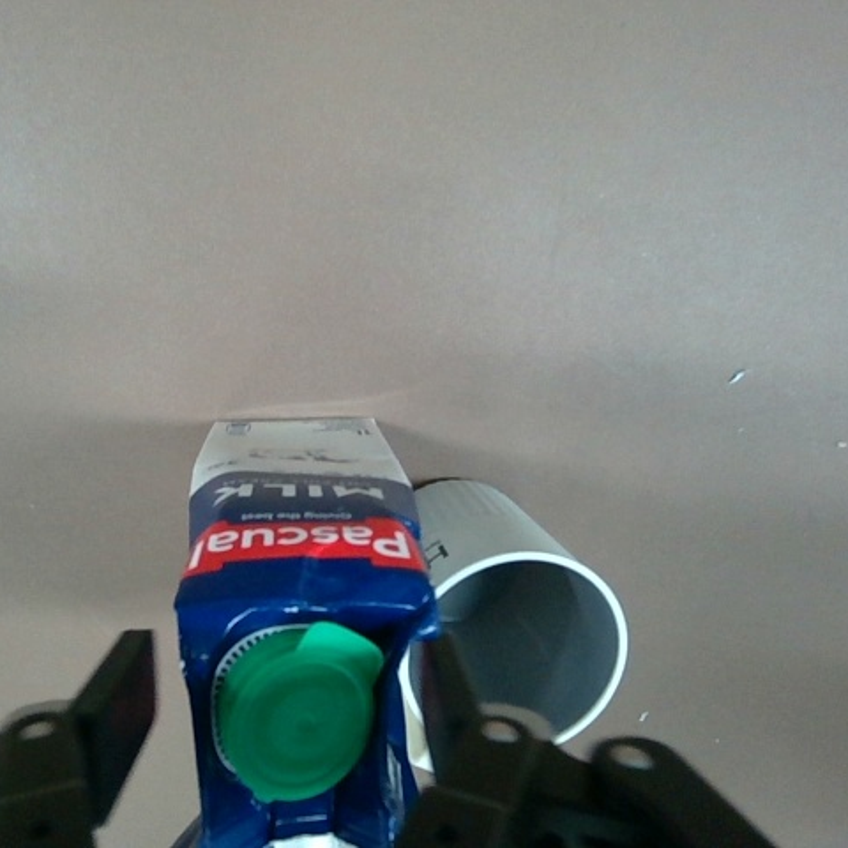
the cup at pixel (527, 638) left/right of gripper: right
fingertip plane to the cup at pixel (527, 638): 12.7 cm
the milk at pixel (308, 566) above/below tool axis (wrist cam): 3.3 cm up
the milk at pixel (308, 566) z-depth: 15.2 cm
